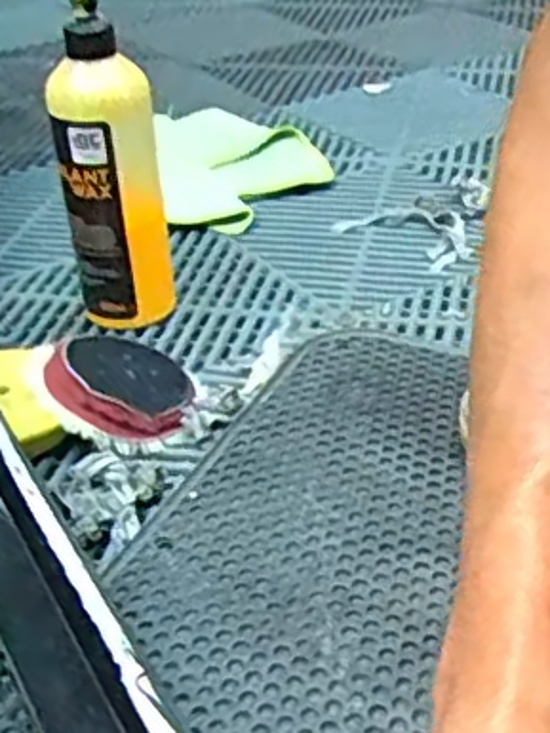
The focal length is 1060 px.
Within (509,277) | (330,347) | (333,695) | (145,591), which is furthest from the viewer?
(330,347)

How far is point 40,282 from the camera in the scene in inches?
30.98

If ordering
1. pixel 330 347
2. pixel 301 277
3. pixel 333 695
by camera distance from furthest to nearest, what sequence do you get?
pixel 301 277, pixel 330 347, pixel 333 695

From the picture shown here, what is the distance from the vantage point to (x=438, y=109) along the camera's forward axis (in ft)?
3.413

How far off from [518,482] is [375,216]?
546 mm

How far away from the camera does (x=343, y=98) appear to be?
109.9cm

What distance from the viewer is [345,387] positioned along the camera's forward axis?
645mm

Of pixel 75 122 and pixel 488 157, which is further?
pixel 488 157

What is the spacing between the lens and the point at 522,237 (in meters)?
0.353

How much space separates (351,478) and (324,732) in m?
0.167

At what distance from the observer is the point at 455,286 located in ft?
2.496

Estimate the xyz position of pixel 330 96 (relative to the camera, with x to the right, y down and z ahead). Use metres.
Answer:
(0.058, -0.277, 1.109)

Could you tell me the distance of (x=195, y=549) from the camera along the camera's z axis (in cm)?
53.0

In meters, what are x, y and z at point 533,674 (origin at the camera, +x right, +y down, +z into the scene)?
(0.076, 0.090, 0.302)

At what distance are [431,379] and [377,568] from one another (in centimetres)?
17.0

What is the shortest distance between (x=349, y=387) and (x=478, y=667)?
341mm

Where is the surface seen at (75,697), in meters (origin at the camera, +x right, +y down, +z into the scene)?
(-0.083, 0.138, 0.440)

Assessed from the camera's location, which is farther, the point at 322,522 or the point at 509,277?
the point at 322,522

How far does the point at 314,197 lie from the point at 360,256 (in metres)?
0.114

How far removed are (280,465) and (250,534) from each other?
5.6 centimetres

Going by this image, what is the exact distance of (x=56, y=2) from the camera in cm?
152.9

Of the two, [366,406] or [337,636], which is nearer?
[337,636]

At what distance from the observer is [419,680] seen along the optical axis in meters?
0.450
